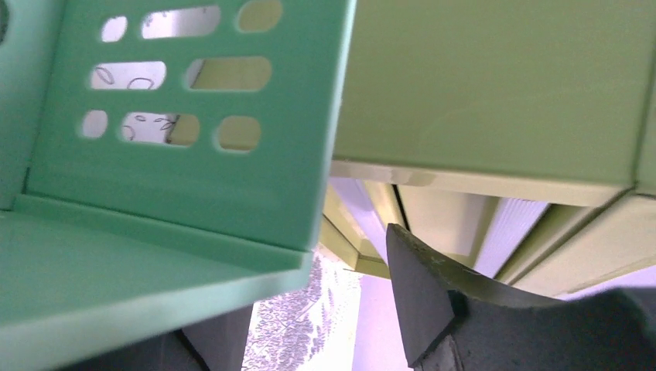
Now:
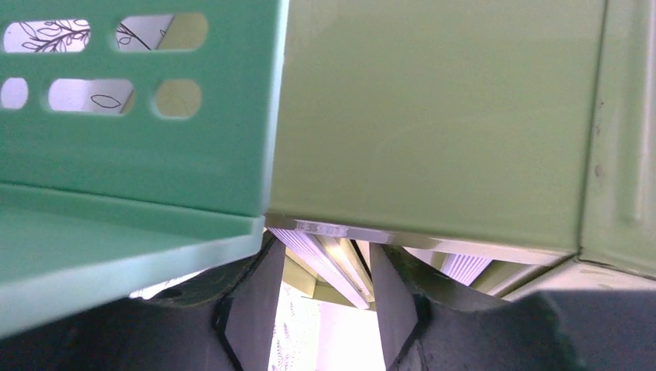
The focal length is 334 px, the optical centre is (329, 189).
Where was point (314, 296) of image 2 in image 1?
[356, 269]
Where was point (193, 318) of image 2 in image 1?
on the gripper
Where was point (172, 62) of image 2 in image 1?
moved
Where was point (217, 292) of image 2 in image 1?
on the gripper
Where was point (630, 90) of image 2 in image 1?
out of view
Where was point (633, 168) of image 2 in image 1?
out of view
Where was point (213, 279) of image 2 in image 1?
on the gripper
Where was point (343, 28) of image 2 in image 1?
out of view
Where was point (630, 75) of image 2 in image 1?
out of view
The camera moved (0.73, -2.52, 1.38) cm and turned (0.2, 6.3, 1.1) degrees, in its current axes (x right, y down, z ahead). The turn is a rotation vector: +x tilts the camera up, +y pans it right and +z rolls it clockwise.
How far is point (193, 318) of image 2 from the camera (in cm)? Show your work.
Same point in image 1: it moves with the camera, so can't triangulate
Estimated depth ≈ 4.8 cm
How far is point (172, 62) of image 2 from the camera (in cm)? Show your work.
Same point in image 1: it moved, so can't triangulate
Estimated depth ≈ 7.6 cm
